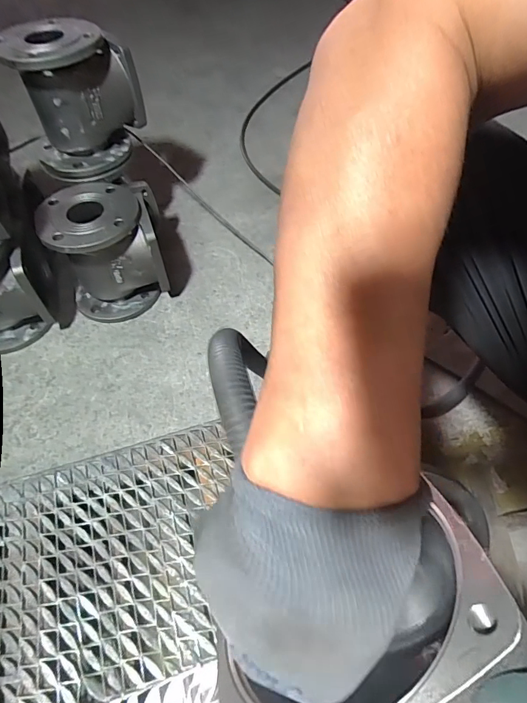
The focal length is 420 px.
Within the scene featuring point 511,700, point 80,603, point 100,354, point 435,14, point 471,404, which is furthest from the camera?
point 100,354

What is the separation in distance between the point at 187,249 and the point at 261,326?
0.870ft

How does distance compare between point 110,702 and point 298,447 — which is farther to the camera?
point 110,702

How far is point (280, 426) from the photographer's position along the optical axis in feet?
0.527

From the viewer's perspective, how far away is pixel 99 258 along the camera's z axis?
2.415 ft

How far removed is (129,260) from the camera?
746mm

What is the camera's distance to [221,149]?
110.7cm

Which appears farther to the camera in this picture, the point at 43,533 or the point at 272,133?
the point at 272,133

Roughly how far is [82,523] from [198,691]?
192 mm

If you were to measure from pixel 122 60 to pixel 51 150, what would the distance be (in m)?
0.218

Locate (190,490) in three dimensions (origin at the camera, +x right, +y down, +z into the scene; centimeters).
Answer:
(-8.0, 15.1, 46.1)

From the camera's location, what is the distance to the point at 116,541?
16.96 inches

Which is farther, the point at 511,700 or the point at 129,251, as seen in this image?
the point at 129,251

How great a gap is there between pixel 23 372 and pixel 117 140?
455 millimetres

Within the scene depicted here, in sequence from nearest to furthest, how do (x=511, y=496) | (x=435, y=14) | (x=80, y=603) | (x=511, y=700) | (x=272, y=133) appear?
(x=511, y=700), (x=435, y=14), (x=80, y=603), (x=511, y=496), (x=272, y=133)

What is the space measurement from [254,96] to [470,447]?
106.7cm

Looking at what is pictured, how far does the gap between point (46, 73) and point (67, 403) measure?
523mm

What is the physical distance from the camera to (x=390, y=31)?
177 millimetres

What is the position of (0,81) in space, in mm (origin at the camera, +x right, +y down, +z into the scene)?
(-644, -663, 1038)

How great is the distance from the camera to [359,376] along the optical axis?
15.4 cm

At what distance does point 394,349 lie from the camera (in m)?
0.159

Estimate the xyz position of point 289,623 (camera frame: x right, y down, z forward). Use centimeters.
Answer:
(1.0, 10.4, 16.1)

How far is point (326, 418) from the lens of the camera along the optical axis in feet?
0.499
